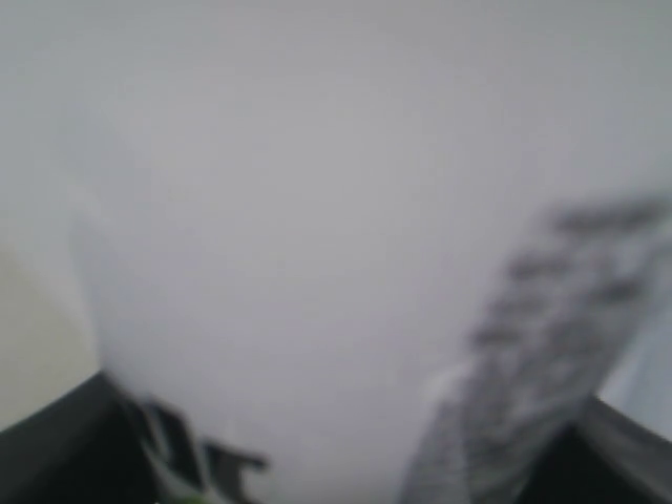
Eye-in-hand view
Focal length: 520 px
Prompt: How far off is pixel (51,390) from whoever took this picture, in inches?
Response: 6.9

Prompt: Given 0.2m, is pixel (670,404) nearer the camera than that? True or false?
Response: True.

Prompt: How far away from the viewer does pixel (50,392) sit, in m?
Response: 0.174

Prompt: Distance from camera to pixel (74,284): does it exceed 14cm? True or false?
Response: True.

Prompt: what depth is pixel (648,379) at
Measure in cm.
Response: 14.8

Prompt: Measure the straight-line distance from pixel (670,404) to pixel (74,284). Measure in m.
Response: 0.207

